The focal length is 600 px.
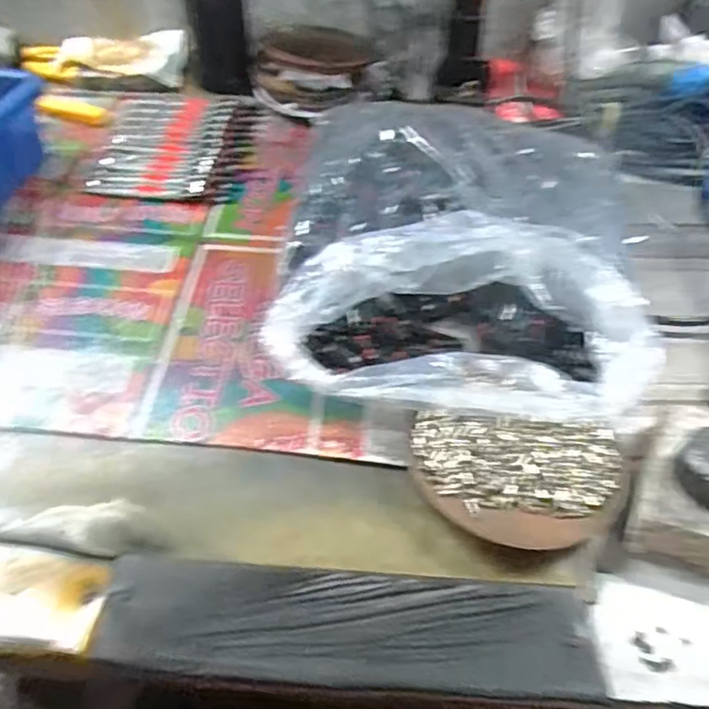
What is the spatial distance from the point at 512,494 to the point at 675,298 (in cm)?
21.6

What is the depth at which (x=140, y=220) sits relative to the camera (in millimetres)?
481

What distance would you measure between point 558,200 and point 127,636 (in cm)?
38.6

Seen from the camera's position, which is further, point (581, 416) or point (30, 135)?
point (30, 135)

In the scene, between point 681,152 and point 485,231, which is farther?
point 681,152

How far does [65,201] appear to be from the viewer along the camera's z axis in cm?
48.9

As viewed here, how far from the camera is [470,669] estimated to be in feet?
0.905

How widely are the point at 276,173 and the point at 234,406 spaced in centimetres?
25.6

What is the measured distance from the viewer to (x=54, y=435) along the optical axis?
34.0cm

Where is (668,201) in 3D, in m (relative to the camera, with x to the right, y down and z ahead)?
(0.264, -0.130, 0.530)

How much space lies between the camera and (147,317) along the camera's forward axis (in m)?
0.409

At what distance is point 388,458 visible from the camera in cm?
34.6

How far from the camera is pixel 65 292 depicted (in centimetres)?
42.0

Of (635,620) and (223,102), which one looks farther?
(223,102)

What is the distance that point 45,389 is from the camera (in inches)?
14.05

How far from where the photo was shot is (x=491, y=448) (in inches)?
13.27

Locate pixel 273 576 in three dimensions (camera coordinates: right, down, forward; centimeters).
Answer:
(-4.0, 11.0, 29.7)

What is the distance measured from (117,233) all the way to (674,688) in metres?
0.451

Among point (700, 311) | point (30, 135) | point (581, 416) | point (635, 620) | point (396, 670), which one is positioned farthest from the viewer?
point (30, 135)

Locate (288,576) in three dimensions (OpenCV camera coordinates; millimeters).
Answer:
(-33, 110, 298)

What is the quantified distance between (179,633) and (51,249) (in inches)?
12.29

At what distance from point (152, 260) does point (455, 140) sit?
24.4 cm

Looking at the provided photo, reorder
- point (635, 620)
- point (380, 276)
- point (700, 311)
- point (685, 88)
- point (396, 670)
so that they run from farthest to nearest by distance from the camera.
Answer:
1. point (685, 88)
2. point (700, 311)
3. point (380, 276)
4. point (635, 620)
5. point (396, 670)
